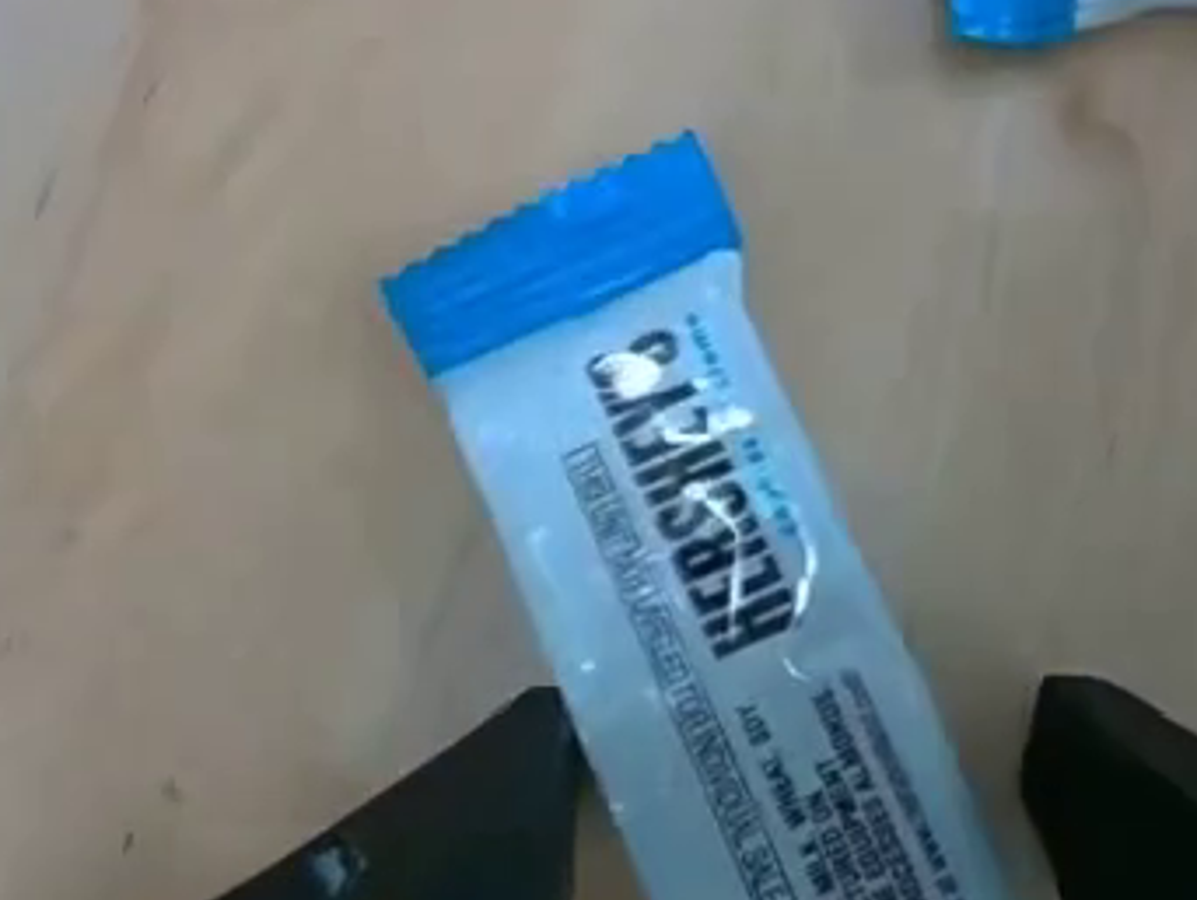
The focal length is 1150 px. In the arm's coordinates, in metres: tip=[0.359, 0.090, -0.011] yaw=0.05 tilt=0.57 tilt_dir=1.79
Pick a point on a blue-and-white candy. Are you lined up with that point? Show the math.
Blue-and-white candy: at (733, 646)
Going straight down, the gripper lands at: (839, 748)
Gap right in the picture ≈ -0.010 m
Gap up in the picture ≈ 0.008 m
Picture right, in the arm's axes = (cos(yaw), sin(yaw)) = (cos(0.05), sin(0.05)) = (0.999, 0.050)
Picture up, in the arm's axes = (-sin(yaw), cos(yaw)) = (-0.050, 0.999)
Move = gap right × picture right + gap up × picture up = -0.010 × (0.999, 0.050) + 0.008 × (-0.050, 0.999) = (-0.010, 0.007) m
Target = tip + move = (0.359, 0.090) + (-0.010, 0.007) = (0.349, 0.097) m
Length of the move = √((-0.010)² + 0.007²) = 0.012 m
Lined up (within 0.02 m)? 0.012 < 0.02, so yes
